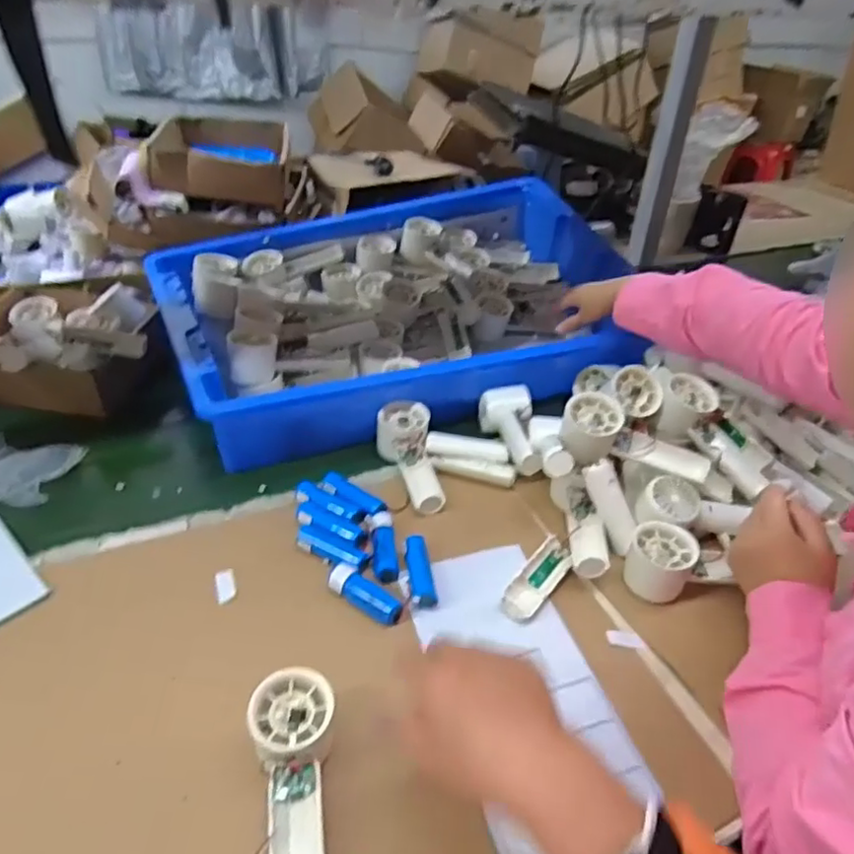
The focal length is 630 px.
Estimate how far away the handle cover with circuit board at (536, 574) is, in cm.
58.6
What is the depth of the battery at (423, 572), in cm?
58.6
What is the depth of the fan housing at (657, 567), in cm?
59.2
